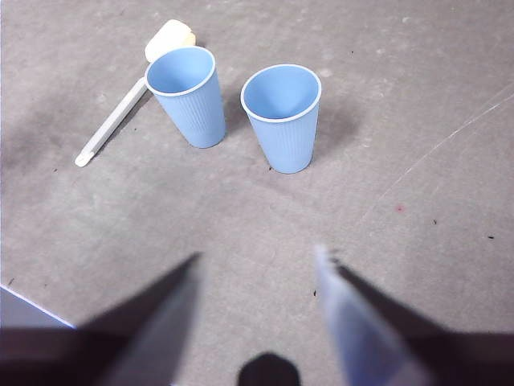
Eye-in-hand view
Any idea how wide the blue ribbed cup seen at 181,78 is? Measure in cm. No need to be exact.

approximately 7 cm

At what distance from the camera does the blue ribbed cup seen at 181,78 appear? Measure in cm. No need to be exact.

approximately 45 cm

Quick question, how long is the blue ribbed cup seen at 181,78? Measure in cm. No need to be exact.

approximately 12 cm

